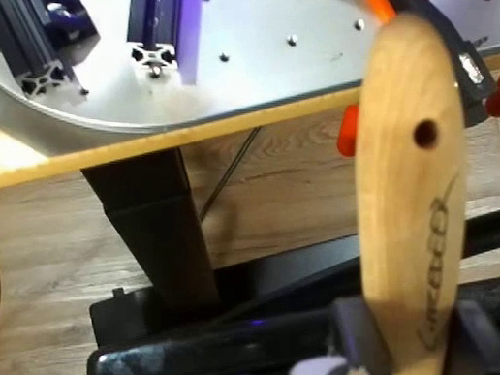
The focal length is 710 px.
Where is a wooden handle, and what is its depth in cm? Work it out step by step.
Position in the image: (412, 141)
Edge pixels: (359, 225), (464, 225)
Apparent size = 464 - 359 = 105 px
Real size ≈ 2.2 cm
Depth = focal length · real size / apparent size = 710 · 2.2 / 105 = 14.9 cm
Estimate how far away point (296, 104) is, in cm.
40.8
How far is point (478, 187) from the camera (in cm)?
135.2
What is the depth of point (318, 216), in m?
1.333
